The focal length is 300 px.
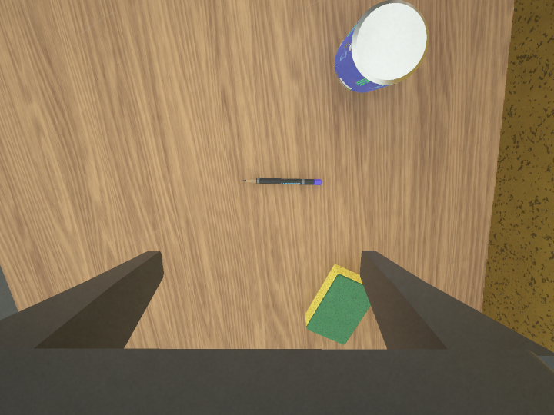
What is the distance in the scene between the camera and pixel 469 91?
0.40 meters

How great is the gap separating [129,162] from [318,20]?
321 millimetres

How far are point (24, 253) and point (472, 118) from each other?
0.70 meters

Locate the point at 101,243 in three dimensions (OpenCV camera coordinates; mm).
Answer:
(-276, 56, 476)

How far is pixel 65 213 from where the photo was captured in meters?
0.46

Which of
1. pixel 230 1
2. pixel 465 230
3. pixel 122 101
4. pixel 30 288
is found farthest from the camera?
pixel 30 288

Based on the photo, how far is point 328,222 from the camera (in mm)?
458

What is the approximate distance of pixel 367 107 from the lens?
41.0 cm

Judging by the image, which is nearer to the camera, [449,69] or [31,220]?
[449,69]

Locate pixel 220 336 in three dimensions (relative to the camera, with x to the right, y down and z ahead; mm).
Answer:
(-97, 222, 521)

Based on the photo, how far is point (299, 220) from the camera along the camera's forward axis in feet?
1.50

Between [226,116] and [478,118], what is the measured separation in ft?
1.12

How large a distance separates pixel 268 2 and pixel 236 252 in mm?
344

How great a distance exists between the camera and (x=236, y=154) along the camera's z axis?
43.2cm

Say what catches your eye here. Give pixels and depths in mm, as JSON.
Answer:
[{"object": "pencil", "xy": [285, 181], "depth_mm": 433}, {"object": "can", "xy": [382, 47], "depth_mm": 290}, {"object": "sponge", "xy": [338, 306], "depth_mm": 456}]

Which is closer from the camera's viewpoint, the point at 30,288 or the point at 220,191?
the point at 220,191

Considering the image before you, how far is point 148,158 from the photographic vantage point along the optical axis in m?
0.44

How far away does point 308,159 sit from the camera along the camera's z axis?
0.43 m
